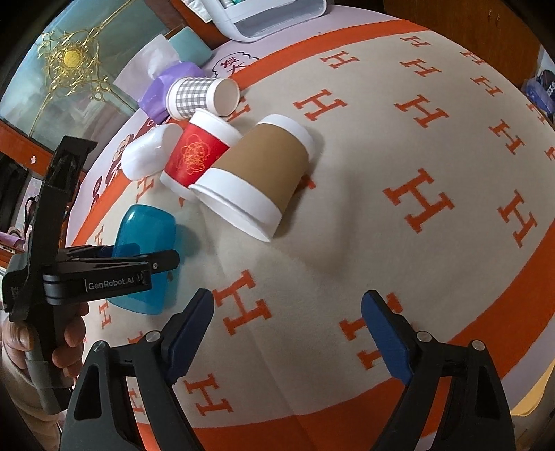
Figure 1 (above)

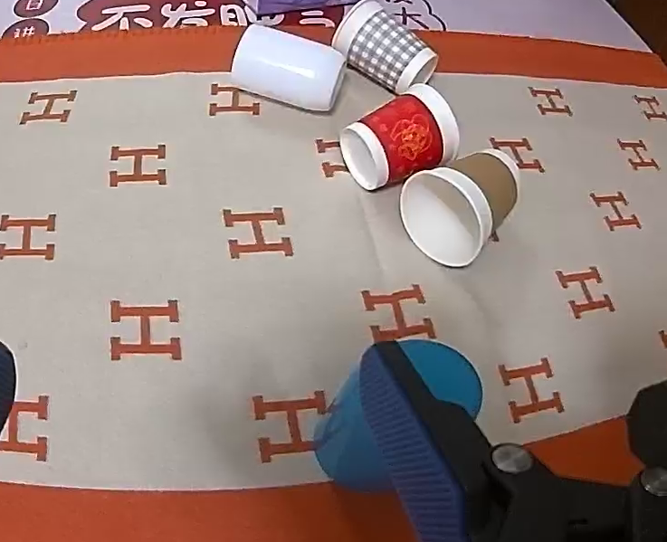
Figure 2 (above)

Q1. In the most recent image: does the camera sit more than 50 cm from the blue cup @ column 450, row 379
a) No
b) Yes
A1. a

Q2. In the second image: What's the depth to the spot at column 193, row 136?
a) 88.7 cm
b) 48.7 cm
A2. b

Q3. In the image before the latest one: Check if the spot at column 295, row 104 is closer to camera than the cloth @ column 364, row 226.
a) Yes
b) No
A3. b

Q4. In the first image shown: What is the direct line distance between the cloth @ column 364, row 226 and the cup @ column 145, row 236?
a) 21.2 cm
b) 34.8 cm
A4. a

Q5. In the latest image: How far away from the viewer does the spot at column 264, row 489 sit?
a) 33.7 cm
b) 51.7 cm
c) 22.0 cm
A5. a

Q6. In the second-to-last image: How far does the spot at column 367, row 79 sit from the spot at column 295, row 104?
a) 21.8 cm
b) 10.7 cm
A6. b

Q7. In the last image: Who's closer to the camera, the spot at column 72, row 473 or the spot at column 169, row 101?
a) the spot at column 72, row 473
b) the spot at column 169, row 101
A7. a

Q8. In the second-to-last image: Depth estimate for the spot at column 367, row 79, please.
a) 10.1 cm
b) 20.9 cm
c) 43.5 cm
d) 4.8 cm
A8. b

